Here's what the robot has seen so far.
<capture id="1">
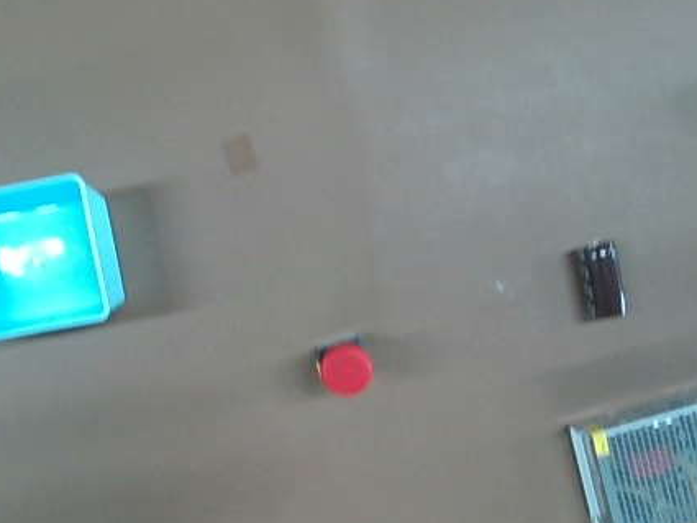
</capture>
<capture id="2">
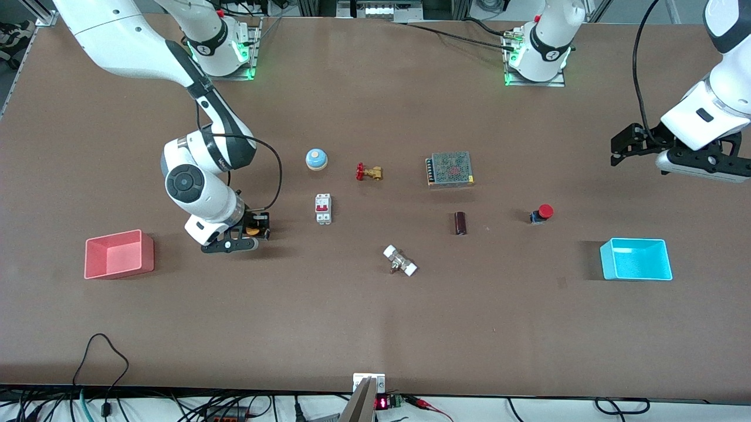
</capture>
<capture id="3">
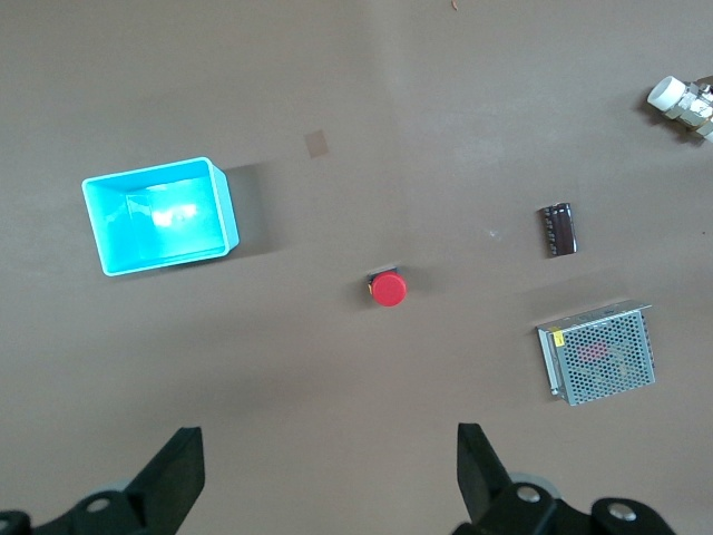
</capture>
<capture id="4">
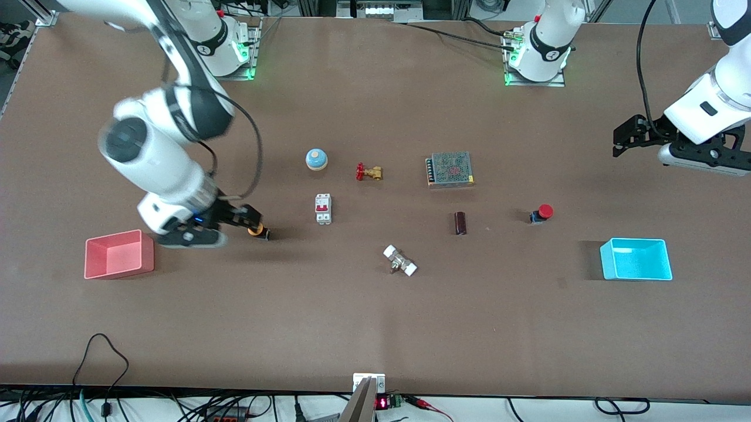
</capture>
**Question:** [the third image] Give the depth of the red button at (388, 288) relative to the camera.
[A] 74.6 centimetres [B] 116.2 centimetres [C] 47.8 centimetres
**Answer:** C

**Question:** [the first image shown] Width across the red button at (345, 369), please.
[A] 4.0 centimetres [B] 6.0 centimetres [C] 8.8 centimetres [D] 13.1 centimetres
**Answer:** A

